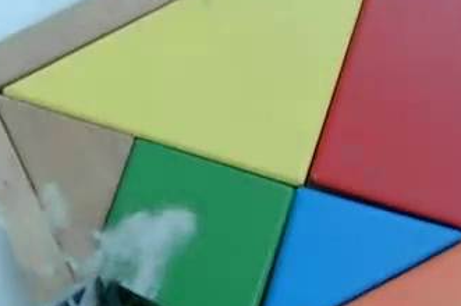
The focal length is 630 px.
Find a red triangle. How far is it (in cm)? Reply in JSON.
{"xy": [447, 92], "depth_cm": 13.1}
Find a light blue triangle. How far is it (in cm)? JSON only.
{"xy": [343, 259], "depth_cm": 12.7}
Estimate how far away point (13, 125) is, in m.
0.140
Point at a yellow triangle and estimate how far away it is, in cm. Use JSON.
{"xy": [238, 64], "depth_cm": 13.6}
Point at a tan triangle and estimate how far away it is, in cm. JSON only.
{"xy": [64, 163], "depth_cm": 13.8}
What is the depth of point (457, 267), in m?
0.125
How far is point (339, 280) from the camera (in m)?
0.127
